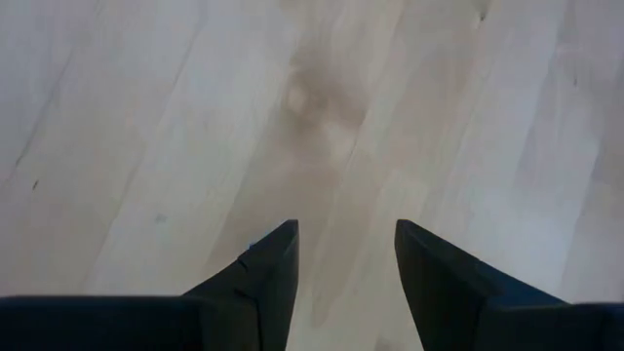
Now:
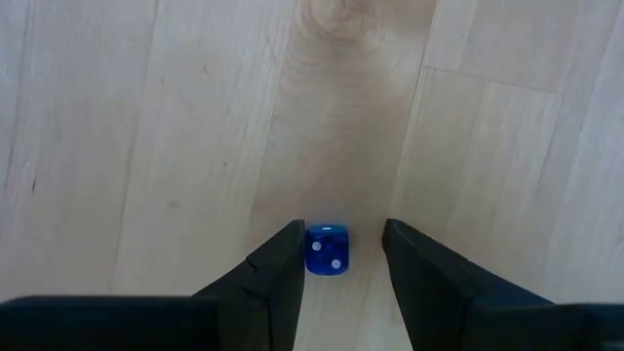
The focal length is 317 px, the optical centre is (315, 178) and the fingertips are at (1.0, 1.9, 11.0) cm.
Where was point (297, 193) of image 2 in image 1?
[260, 221]
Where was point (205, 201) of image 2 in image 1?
[186, 219]
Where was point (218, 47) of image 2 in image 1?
[220, 111]
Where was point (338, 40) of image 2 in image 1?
[303, 121]
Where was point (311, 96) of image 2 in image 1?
[279, 154]
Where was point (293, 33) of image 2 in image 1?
[274, 112]
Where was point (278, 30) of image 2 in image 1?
[263, 108]
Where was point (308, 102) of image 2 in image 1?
[276, 158]
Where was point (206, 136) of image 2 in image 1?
[197, 171]
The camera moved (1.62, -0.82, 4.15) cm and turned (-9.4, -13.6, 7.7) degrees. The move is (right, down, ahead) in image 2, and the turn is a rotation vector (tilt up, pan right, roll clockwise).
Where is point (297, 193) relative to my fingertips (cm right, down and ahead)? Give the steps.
Same point in image 1: (260, 221)
Lens distortion: small
With the camera's turn undone = (260, 221) rotated by (9.4, 13.6, -7.7) degrees = (339, 170)
Shift in x = 339 - 297 = 42 px
Pixels from centre = 339 - 315 = 24 px
Depth = (focal length · move right - pixels from centre · move ahead) / shift = (317 · 1.62 - 24 · 4.15) / 42 = (513.54 - 99.6) / 42 = 413.94 / 42 = 9.9 cm
Right of the camera = (x - centre x) · depth / focal length = (297 - 315) · 9.9 / 317 = -0.6 cm
Down from the camera = (y - centre y) · depth / focal length = (193 - 178) · 9.9 / 317 = 0.5 cm
From the fingertips = (right, down, depth) - fingertips = (-0.6, 0.5, 9.9) - (1.0, 1.9, 11.0) = (-1.6, -1.4, -1.1) cm
Between the fingers? maybe
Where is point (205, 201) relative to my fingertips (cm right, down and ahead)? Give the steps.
Same point in image 1: (186, 219)
Lens distortion: small
With the camera's turn undone = (186, 219) rotated by (9.4, 13.6, -7.7) degrees = (271, 177)
Shift in x = 271 - 205 = 66 px
Pixels from centre = 271 - 315 = -44 px
Depth = (focal length · move right - pixels from centre · move ahead) / shift = (317 · 1.62 - (-44) · 4.15) / 66 = (513.54 - (-182.6)) / 66 = 696.14 / 66 = 10.5 cm
Right of the camera = (x - centre x) · depth / focal length = (205 - 315) · 10.5 / 317 = -3.6 cm
Down from the camera = (y - centre y) · depth / focal length = (201 - 178) · 10.5 / 317 = 0.8 cm
From the fingertips = (right, down, depth) - fingertips = (-3.6, 0.8, 10.5) - (1.0, 1.9, 11.0) = (-4.6, -1.1, -0.5) cm
Between the fingers? maybe
